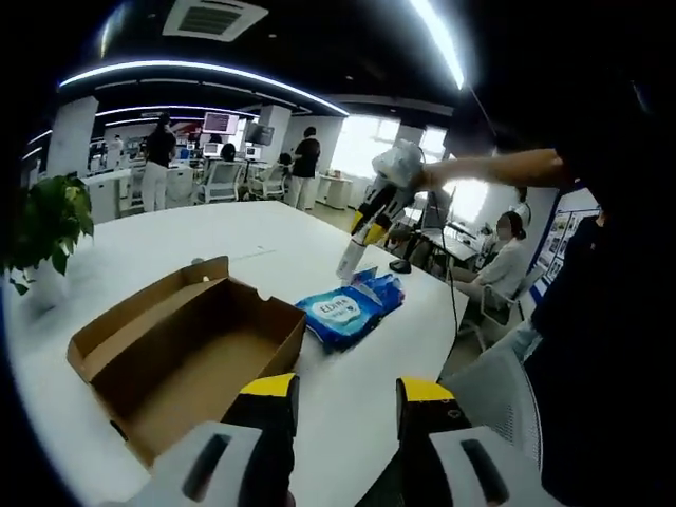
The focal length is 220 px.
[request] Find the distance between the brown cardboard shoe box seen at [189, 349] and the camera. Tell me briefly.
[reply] It's about 10.5 inches away.
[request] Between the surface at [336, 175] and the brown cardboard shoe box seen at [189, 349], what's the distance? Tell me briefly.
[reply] approx 190.2 inches
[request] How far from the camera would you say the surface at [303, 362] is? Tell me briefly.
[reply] Around 13.3 inches.
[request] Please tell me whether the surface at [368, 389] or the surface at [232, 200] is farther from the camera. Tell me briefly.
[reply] The surface at [232, 200] is further away.
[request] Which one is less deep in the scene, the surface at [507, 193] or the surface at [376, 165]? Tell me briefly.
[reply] Pretty sure it's the surface at [376, 165].
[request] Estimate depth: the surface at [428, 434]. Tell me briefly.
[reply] Roughly 2.3 inches from the viewpoint.
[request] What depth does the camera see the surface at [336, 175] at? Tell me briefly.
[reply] I'd estimate 178.1 inches.
